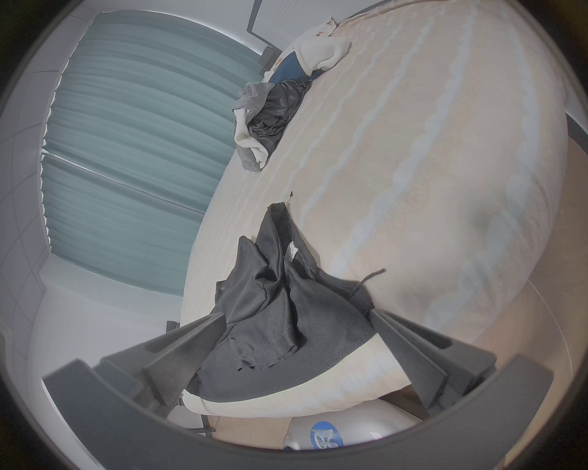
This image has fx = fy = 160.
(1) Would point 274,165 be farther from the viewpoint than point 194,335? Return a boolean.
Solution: True
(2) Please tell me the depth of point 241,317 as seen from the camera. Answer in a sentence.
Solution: The depth is 7.6 inches.
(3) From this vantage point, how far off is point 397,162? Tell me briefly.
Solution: Depth: 4.2 inches.
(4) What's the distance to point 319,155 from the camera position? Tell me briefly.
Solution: Roughly 7.7 inches.
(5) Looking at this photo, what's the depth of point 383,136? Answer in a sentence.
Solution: I'd say 4.8 inches.
